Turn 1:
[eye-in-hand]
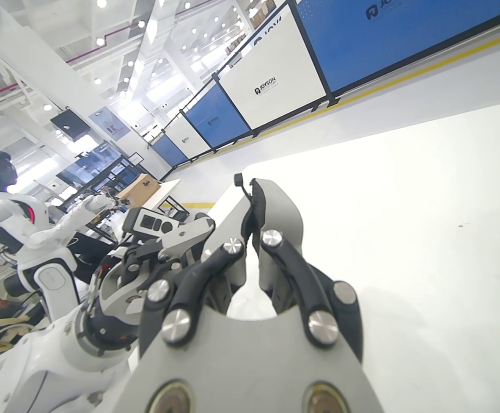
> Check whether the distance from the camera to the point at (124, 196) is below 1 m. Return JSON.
{"answer": false}
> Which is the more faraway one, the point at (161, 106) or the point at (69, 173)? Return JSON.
{"answer": "point at (161, 106)"}
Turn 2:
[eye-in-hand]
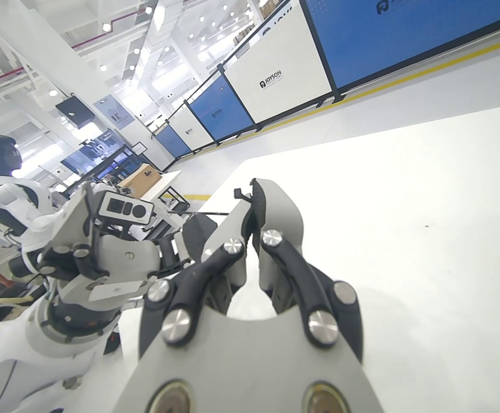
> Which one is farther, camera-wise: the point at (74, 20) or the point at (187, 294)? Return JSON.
{"answer": "point at (74, 20)"}
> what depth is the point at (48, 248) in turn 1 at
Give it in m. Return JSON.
{"answer_m": 1.23}
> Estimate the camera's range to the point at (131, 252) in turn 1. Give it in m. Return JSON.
{"answer_m": 0.19}
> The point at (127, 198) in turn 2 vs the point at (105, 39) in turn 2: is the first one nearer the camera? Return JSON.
{"answer": true}
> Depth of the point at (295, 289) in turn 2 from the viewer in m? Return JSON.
{"answer_m": 0.07}
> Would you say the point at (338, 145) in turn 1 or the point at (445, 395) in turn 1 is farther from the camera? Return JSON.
{"answer": "point at (338, 145) in turn 1"}
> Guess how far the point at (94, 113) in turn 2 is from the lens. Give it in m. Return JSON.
{"answer_m": 3.94}
